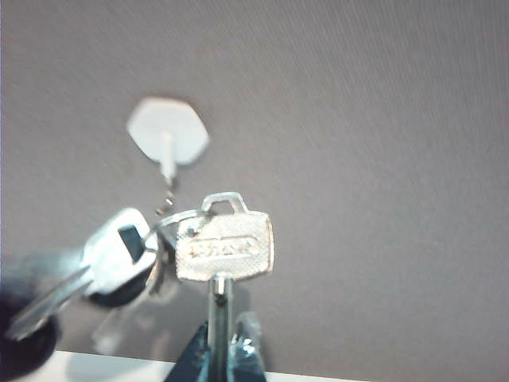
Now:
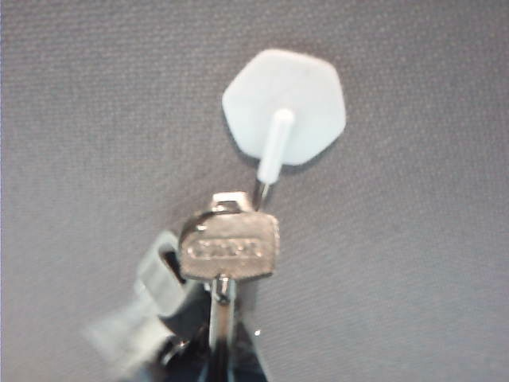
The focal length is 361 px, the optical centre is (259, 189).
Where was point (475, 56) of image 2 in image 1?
[273, 93]
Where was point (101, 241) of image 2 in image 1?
[71, 221]
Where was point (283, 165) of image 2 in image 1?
[177, 165]
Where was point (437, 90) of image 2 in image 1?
[257, 113]
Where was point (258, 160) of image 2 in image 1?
[158, 163]
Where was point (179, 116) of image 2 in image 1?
[103, 139]
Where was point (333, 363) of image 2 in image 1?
[252, 292]
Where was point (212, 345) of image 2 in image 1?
on the gripper
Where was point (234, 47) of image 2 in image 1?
[126, 97]
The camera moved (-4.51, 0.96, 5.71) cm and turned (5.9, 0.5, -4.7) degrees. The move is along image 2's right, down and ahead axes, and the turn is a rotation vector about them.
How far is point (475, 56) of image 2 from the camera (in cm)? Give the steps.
Same point in image 1: (273, 93)
Lens distortion: small
Without the rotation = (273, 93) rotated by (-5.9, -0.5, 4.7) degrees = (276, 133)
Shift in x = 276 − 475 = -199 px
Pixels from centre = 276 − 259 = 17 px
Depth = (focal length × move right − pixels from centre × move ahead) / shift = (361 × (-4.51) − 17 × 5.71) / (-199) = (-1628.11 − 97.07) / (-199) = -1725.18 / (-199) = 8.7 cm
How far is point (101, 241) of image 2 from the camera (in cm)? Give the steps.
Same point in image 1: (71, 221)
Lens distortion: small
Without the rotation = (71, 221) rotated by (-5.9, -0.5, 4.7) degrees = (61, 243)
Shift in x = 61 − 101 = -40 px
Pixels from centre = 61 − 259 = -198 px
Depth = (focal length × move right − pixels from centre × move ahead) / shift = (361 × (-4.51) − (-198) × 5.71) / (-40) = (-1628.11 − (-1130.58)) / (-40) = -497.53 / (-40) = 12.4 cm
